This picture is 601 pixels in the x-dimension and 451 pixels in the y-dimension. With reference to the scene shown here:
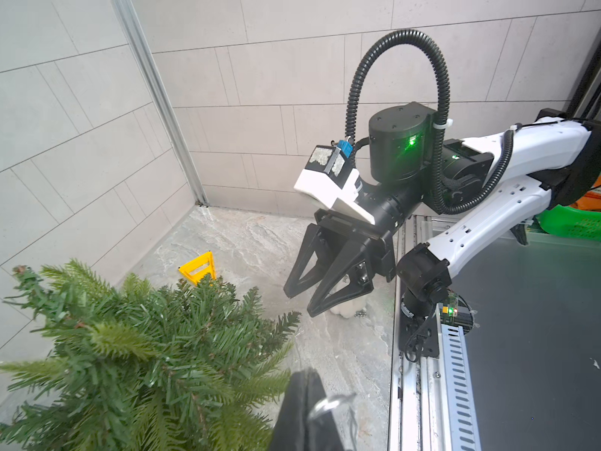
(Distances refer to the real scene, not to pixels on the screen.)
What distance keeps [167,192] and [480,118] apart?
89.8 centimetres

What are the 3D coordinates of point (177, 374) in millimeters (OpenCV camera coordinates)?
(-97, 110, 195)

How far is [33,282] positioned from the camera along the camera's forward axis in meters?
0.18

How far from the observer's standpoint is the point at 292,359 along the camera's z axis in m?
0.48

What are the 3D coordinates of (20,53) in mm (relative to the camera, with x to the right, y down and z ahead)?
(-528, -306, 501)

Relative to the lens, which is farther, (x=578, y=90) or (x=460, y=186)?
(x=578, y=90)

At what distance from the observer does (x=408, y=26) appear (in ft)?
1.70

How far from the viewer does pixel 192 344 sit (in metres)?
0.23

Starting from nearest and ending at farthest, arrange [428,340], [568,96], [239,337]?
1. [239,337]
2. [428,340]
3. [568,96]

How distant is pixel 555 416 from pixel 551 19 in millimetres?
626

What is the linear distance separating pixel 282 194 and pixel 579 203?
0.78 metres

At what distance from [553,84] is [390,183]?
1.651ft

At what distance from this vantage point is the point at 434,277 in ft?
1.39

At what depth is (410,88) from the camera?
575 millimetres

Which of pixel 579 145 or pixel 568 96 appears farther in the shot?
pixel 568 96

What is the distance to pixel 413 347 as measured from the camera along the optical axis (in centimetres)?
46.7

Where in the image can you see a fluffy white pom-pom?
(347, 308)

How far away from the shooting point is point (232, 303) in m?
0.28
